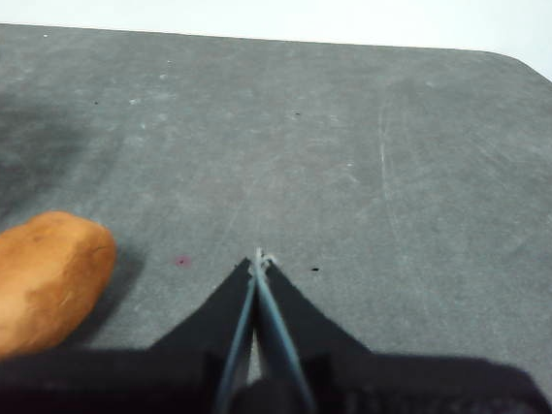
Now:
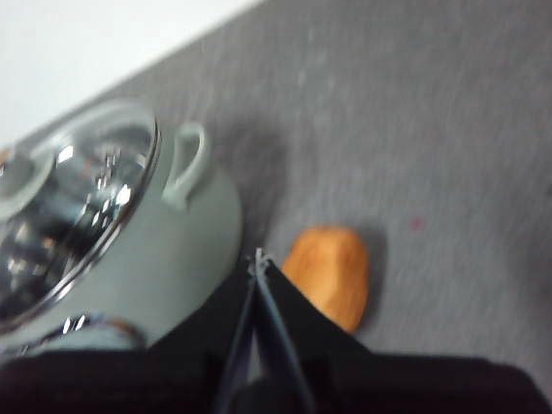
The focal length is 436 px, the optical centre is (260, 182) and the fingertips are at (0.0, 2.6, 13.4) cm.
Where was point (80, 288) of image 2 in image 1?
out of view
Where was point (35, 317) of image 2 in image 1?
out of view
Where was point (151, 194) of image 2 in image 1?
out of view
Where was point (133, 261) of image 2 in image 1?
out of view
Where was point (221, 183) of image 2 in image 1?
out of view
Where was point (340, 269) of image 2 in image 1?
[76, 257]
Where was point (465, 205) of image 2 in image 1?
[236, 258]
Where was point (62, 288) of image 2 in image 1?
out of view
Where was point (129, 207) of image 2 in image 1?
out of view
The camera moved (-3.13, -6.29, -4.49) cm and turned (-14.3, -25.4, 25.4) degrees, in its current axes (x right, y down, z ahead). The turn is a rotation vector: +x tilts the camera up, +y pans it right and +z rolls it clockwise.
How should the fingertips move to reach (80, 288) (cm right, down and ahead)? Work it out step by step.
In image 1: out of view, so can't triangulate
Depth ≈ 29.6 cm
Right of the camera = (x − centre x) × depth / focal length = (80 − 260) × 29.6 / 436 = -12.2 cm
Down from the camera = (y − centre y) × depth / focal length = (288 − 182) × 29.6 / 436 = 7.2 cm
From the fingertips = (right, down, depth) − fingertips = (-12.2, 7.2, 29.6) − (0.0, 2.6, 13.4) = (-12.2, 4.6, 16.2) cm
Would closing now pinch that exact spot? no
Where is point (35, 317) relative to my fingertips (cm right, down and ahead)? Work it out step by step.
In image 1: out of view, so can't triangulate
Depth ≈ 29.7 cm
Right of the camera ≈ -15.2 cm
Down from the camera ≈ 9.1 cm
From the fingertips = (right, down, depth) − fingertips = (-15.2, 9.1, 29.7) − (0.0, 2.6, 13.4) = (-15.2, 6.5, 16.3) cm
Would closing now pinch that exact spot? no
